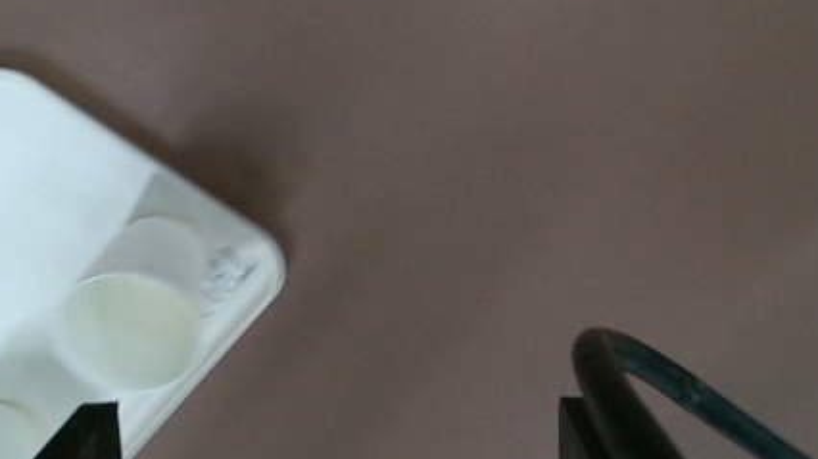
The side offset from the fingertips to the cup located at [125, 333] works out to 5 in left.
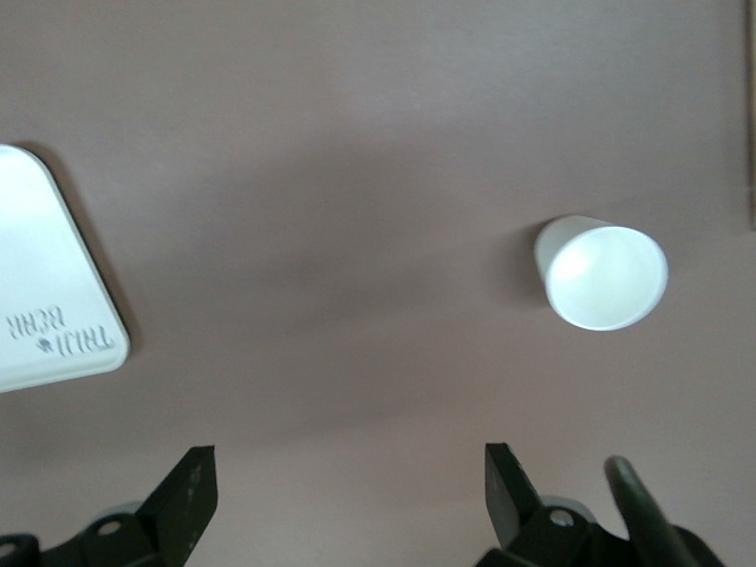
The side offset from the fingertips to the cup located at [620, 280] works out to 7 in right.
